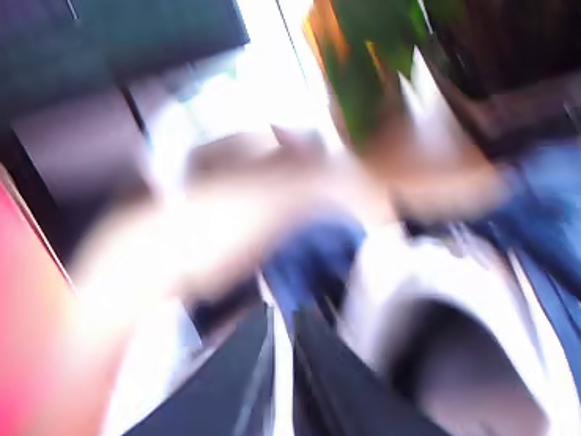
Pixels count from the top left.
Relative to the camera, is the spot at pixel (425, 298) farther off than the spot at pixel (140, 7)?
Options: No | Yes
No

For this image, determine the depth of the spot at pixel (10, 246).
Options: 2095 mm | 1236 mm | 430 mm | 729 mm
430 mm

When you look at this photo, can you tell me which of the two, the spot at pixel (62, 236) or the spot at pixel (485, 304), is positioned farther away from the camera that took it?
Options: the spot at pixel (62, 236) | the spot at pixel (485, 304)
the spot at pixel (62, 236)

Can you tell how far the spot at pixel (87, 46) is from the camera?
Options: 1025 mm | 469 mm
469 mm

How far into the scene is the spot at pixel (150, 235), counting from the camera?
Options: 537 mm | 316 mm
537 mm

